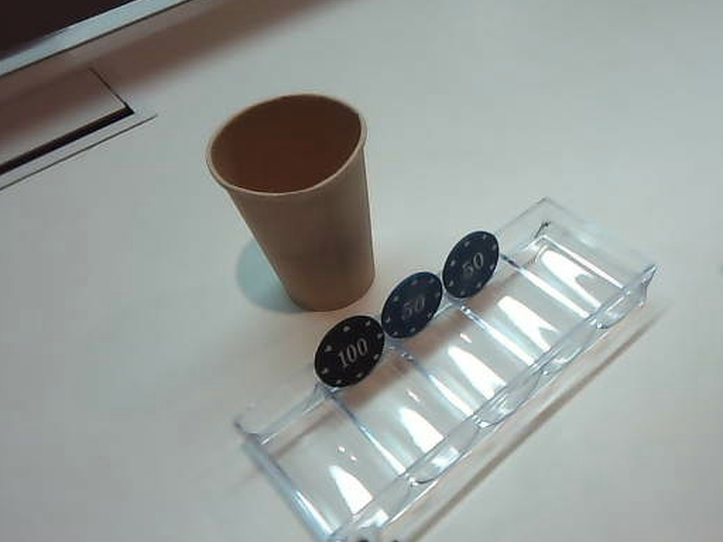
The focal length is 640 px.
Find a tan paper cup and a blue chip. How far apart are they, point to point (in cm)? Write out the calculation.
Tan paper cup: at (287, 157), depth ≈ 32.8 cm
Blue chip: at (408, 308), depth ≈ 31.7 cm
Offset across the image ≈ 10.0 cm
Depth offset = 32.8 - 31.7 = 1.1 cm
Total distance = sqrt(offset across the image^2 + depth offset^2) = sqrt(10.0^2 + 1.1^2) = 10.1 cm
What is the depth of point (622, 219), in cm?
37.7
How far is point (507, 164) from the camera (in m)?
0.417
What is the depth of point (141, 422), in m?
0.315
